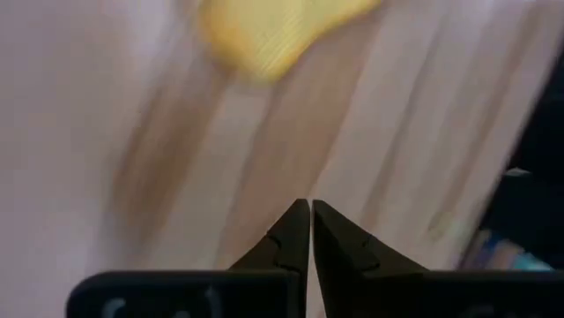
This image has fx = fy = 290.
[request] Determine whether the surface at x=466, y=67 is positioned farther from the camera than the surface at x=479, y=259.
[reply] No.
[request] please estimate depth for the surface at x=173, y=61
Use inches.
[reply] The surface at x=173, y=61 sits about 3.6 in away.
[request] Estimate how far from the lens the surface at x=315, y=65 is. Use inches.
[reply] 4.8 in or so.
